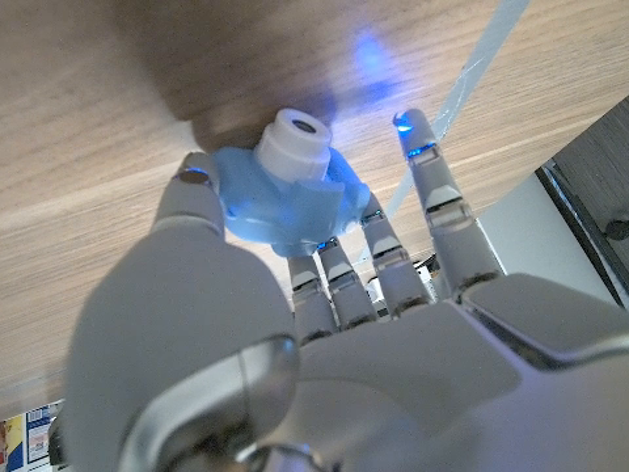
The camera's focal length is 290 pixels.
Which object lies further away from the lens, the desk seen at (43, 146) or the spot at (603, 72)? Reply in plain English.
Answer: The spot at (603, 72) sits farther back.
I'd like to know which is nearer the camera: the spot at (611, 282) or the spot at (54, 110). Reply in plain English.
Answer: Closer: the spot at (54, 110)
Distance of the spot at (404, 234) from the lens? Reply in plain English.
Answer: About 440 millimeters from the camera.
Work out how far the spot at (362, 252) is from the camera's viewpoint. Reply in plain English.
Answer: The depth is 449 millimeters.
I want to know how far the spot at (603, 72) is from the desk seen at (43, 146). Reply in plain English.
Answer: Around 360 millimeters.
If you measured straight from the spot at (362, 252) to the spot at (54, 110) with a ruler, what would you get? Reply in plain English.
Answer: Roughly 387 millimeters.
